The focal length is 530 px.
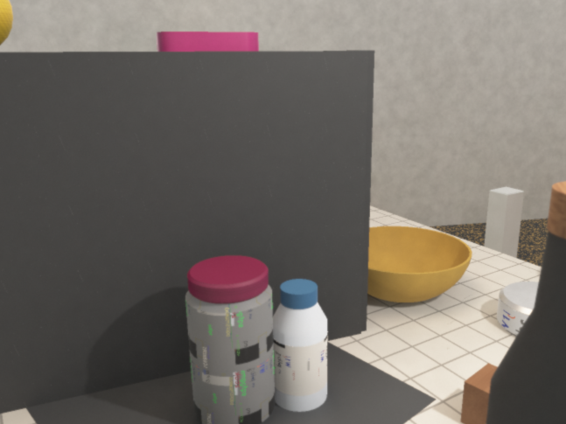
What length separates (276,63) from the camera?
0.45 meters

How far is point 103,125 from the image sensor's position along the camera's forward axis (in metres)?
0.41

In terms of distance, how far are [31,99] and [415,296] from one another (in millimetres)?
419

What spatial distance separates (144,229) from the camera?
1.463 ft

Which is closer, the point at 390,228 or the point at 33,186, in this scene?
the point at 33,186

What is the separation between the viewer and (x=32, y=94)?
392 millimetres

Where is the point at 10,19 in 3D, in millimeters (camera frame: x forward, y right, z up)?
(477, -239, 169)

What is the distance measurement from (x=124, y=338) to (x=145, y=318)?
24 millimetres

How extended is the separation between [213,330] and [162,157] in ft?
0.48

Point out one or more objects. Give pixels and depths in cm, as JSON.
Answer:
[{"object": "jar", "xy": [231, 342], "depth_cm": 38.4}, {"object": "bowl", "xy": [414, 258], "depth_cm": 69.8}, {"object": "bottle", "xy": [300, 347], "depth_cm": 41.7}]

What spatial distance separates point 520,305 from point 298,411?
0.841 feet

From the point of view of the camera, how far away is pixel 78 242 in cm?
43.1

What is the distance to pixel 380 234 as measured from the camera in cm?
71.3

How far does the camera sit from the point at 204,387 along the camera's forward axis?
40.1 centimetres

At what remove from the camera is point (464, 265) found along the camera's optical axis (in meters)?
0.58

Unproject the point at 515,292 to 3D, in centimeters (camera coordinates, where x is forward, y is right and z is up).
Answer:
(55.8, 25.0, -8.7)

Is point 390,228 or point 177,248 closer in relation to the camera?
point 177,248
